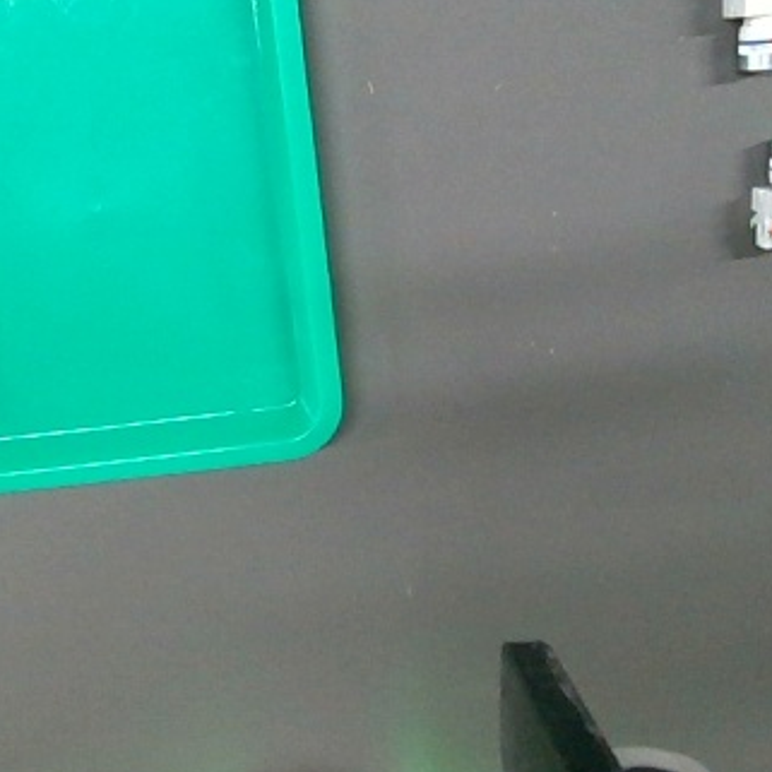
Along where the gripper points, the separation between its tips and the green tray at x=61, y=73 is 15.0 in.
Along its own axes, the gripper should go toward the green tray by 4.7 in to the left and 7.4 in up.
